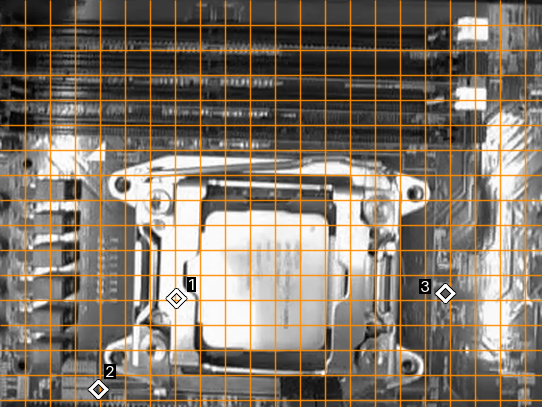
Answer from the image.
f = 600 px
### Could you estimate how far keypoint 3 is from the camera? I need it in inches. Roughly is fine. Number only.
8

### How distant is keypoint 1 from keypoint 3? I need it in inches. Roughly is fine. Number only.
3

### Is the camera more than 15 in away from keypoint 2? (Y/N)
N

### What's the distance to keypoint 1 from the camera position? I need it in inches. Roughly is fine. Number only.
7

